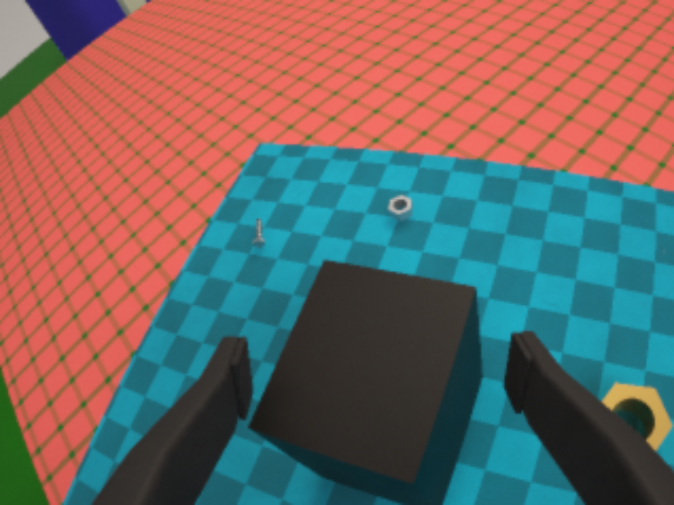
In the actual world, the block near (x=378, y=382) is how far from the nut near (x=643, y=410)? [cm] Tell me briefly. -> roughly 12.6 cm
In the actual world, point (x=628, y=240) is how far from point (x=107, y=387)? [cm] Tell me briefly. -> roughly 31.9 cm
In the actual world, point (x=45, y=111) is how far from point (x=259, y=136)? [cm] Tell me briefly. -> roughly 39.8 cm
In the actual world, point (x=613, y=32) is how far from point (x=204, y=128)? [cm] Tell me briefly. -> roughly 36.0 cm
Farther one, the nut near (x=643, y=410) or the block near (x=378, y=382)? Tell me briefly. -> The nut is the farther one.
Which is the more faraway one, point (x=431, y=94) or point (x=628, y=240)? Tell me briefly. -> Probably point (x=431, y=94).
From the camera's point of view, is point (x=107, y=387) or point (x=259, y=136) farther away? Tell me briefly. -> The farther one is point (x=259, y=136).
